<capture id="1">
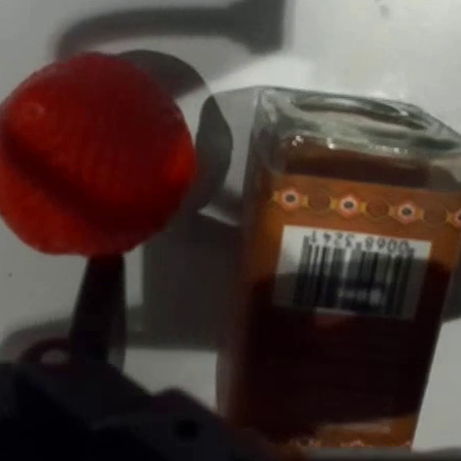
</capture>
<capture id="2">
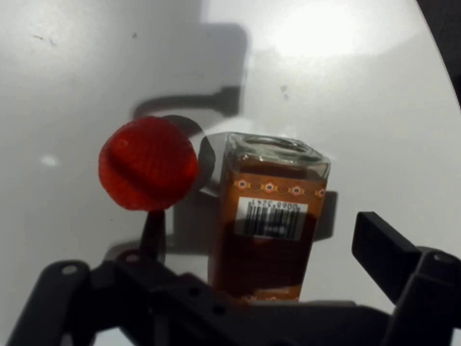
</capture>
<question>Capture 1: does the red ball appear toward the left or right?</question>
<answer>left</answer>
